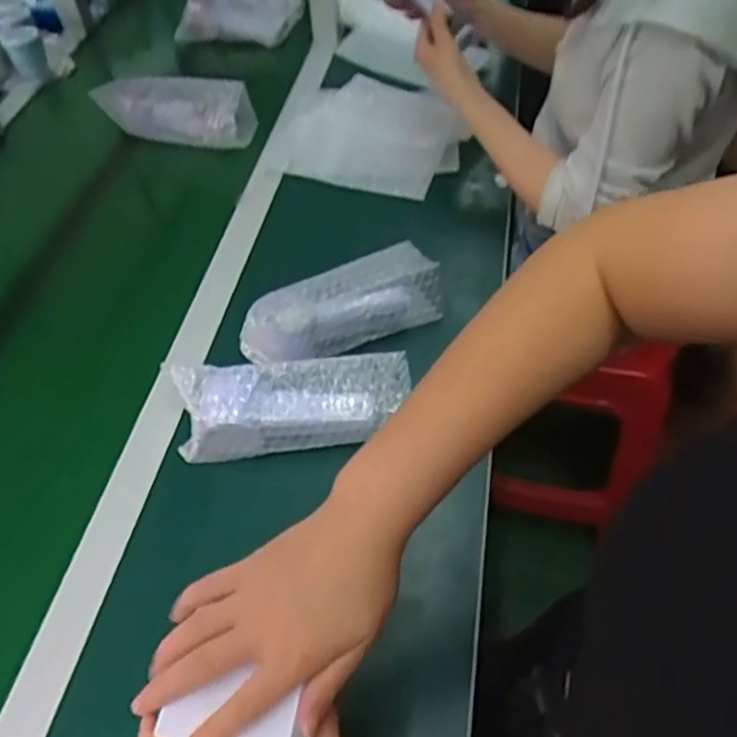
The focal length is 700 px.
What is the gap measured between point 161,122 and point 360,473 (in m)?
0.78

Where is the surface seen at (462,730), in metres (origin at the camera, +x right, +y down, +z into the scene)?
(0.068, 0.260, 0.500)

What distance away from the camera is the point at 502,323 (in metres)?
0.37

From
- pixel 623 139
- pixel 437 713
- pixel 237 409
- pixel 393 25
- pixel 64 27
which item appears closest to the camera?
pixel 437 713

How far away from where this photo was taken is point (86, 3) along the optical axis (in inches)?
50.33

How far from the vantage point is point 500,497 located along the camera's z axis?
4.101 feet

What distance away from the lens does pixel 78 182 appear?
121.6 cm

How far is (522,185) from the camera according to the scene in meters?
0.86

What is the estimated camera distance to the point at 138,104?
0.96 m

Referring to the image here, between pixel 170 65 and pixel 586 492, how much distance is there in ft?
4.18

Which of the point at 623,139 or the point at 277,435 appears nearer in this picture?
the point at 277,435

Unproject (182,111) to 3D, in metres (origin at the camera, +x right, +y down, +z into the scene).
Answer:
(-0.259, -0.357, 0.967)

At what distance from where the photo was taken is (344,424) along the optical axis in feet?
2.00

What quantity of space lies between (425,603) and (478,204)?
55.3 centimetres

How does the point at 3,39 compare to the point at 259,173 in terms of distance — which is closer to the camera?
the point at 259,173

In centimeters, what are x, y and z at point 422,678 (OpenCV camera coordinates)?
(4.1, 23.7, 53.3)

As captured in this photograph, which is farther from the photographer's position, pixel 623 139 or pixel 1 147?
pixel 1 147

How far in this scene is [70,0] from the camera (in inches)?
47.58

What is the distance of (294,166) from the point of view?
2.973 feet

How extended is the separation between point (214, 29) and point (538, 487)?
0.98m

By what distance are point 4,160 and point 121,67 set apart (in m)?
0.67

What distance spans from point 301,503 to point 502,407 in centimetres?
29.0

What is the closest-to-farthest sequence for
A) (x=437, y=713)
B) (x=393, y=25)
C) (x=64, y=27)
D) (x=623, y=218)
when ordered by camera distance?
(x=623, y=218) → (x=437, y=713) → (x=393, y=25) → (x=64, y=27)
